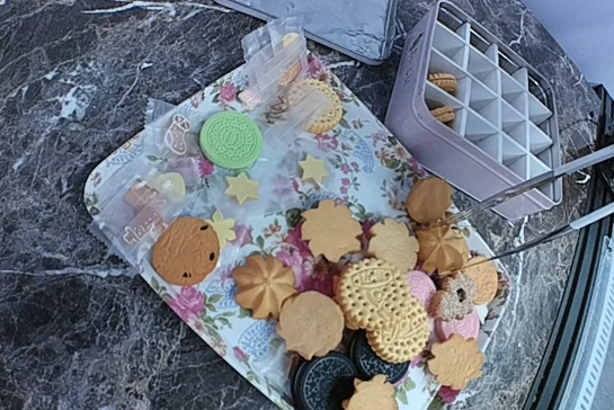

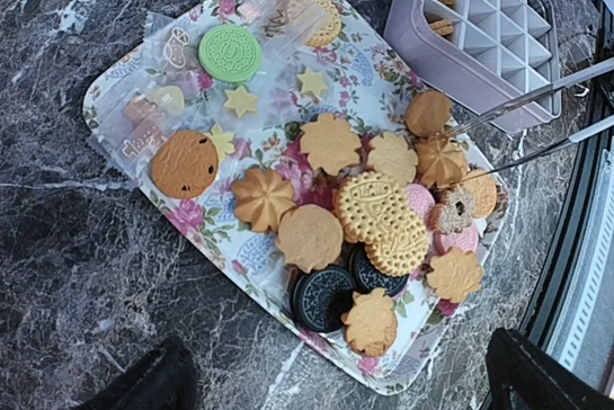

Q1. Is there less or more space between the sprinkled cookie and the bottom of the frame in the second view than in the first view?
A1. More.

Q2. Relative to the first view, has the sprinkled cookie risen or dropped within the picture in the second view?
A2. Risen.

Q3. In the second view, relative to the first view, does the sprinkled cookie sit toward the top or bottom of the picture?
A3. Top.

